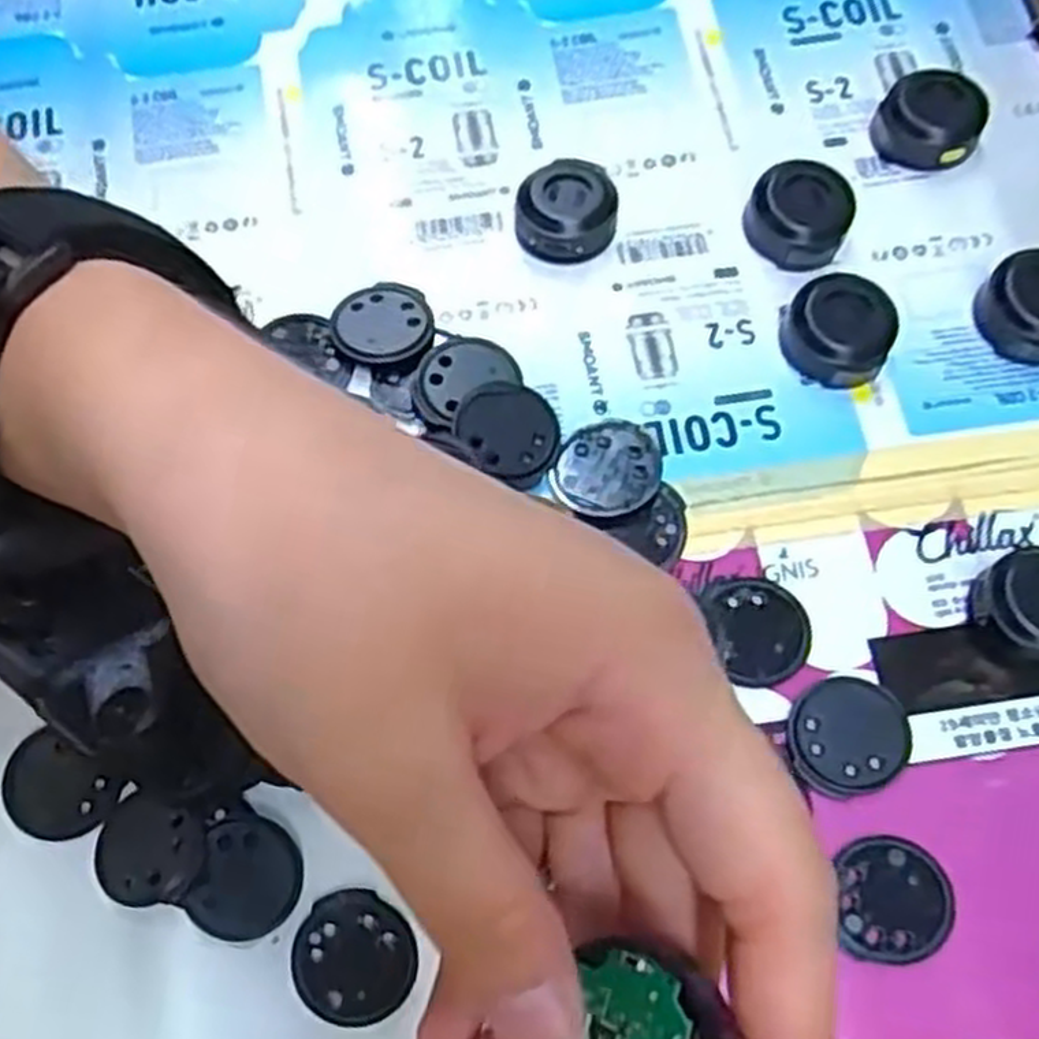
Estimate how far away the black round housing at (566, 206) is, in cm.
30.6
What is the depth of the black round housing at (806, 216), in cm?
30.4
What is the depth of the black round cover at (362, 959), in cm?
24.6
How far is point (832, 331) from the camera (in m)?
0.285
